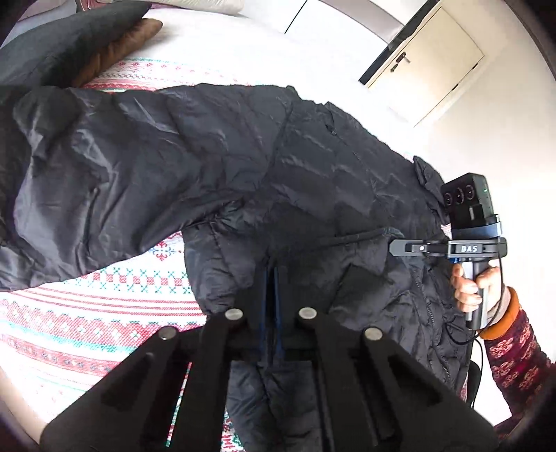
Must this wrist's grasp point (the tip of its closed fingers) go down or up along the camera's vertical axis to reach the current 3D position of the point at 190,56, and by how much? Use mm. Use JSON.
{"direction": "up", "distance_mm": 358}

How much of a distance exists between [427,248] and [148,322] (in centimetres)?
26.3

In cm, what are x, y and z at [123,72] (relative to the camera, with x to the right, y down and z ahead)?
(-22.0, -22.3, 19.7)

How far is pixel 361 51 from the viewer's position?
1.44m

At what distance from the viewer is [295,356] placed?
0.07m

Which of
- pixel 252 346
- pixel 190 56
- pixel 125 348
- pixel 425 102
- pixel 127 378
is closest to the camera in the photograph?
pixel 127 378

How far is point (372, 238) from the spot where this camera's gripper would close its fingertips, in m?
0.13

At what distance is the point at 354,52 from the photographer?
4.825 ft

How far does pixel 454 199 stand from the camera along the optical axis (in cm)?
20.3

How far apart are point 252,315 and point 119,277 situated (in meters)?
0.10

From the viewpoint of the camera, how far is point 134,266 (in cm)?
12.4

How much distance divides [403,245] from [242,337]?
8.40 inches

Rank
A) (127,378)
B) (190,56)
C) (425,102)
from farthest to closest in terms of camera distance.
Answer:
(425,102), (190,56), (127,378)

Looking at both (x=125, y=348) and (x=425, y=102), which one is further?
(x=425, y=102)

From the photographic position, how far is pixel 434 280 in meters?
0.25

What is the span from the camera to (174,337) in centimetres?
6.3

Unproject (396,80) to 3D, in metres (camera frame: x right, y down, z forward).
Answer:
(1.348, -1.549, 1.631)

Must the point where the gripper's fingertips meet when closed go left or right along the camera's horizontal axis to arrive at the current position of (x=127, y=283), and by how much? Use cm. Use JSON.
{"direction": "left", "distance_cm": 9.7}

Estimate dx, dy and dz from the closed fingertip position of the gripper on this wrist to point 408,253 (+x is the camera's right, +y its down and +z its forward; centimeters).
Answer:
(15.5, -0.1, 7.6)

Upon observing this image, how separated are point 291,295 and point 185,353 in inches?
2.06

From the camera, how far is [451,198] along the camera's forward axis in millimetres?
209

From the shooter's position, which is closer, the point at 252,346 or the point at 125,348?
the point at 252,346

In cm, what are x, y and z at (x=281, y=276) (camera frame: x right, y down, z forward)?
(0.5, 2.7, 10.9)

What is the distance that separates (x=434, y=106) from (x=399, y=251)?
8.413 ft

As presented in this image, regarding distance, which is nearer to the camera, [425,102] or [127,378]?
[127,378]

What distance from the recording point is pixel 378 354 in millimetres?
54

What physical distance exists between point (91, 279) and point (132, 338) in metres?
0.05
